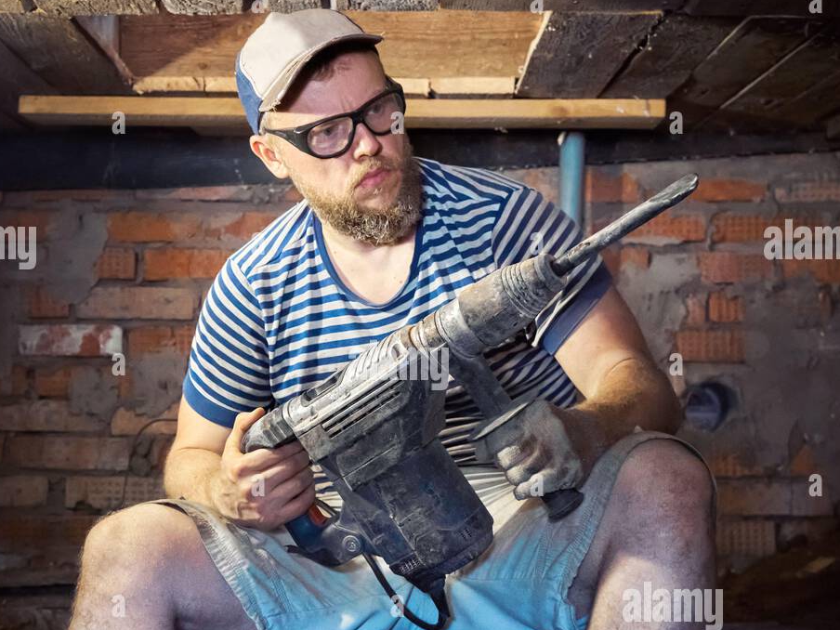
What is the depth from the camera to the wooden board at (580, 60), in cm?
190.0
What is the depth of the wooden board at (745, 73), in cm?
194.1
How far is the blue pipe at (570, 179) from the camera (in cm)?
238.3
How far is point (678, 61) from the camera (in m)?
1.908
